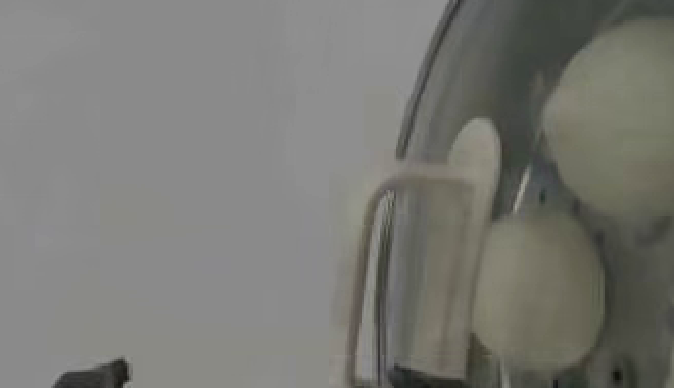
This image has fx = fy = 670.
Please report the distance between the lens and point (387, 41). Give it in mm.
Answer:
Roughly 524 millimetres from the viewpoint.
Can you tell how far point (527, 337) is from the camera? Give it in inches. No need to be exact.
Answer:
About 12 inches.
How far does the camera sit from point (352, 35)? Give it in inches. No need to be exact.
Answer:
20 inches from the camera.
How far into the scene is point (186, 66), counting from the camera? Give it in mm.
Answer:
About 489 millimetres from the camera.
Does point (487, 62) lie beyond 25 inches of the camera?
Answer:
no
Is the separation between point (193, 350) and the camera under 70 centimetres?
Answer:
yes
